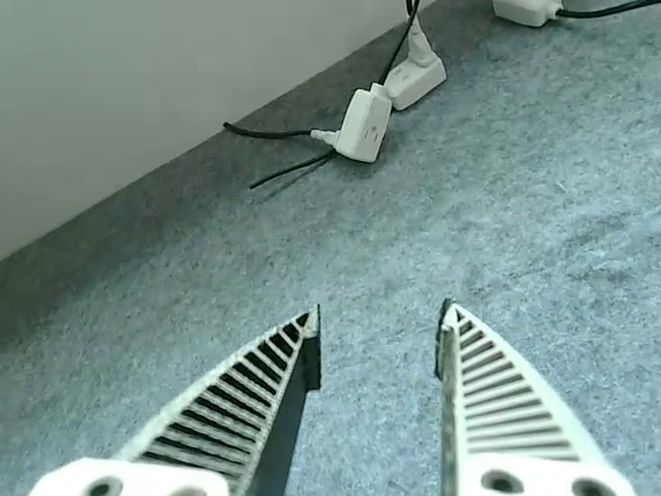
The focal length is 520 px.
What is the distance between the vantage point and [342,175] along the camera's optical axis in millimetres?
487

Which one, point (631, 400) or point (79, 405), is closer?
point (631, 400)

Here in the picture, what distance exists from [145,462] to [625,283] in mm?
311

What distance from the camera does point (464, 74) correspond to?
49.4 centimetres

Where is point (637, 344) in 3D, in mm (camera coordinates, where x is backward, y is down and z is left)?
(-294, 55, -174)

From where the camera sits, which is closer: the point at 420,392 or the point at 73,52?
the point at 420,392

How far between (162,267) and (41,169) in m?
0.239

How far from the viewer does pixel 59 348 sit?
53.7 cm

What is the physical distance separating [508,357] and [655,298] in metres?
0.248

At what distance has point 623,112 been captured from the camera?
0.382 metres

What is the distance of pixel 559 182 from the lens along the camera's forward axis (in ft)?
1.217

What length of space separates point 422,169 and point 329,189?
0.089 m

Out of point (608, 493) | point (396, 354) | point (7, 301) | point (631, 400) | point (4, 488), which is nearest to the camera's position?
point (608, 493)

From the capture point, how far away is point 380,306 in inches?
15.12

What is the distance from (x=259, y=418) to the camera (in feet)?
0.318

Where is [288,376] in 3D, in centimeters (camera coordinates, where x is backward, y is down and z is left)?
(-11.1, 2.7, 0.9)

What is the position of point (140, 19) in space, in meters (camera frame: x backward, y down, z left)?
(-0.560, -0.243, 0.201)

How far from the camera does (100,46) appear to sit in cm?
56.7

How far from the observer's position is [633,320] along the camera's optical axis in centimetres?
30.2

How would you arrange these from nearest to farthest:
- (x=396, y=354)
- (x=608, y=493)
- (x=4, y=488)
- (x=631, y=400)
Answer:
(x=608, y=493)
(x=631, y=400)
(x=396, y=354)
(x=4, y=488)

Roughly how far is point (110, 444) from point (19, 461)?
10.9 cm

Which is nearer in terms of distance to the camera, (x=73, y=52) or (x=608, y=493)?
(x=608, y=493)

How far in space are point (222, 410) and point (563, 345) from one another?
26.9 centimetres
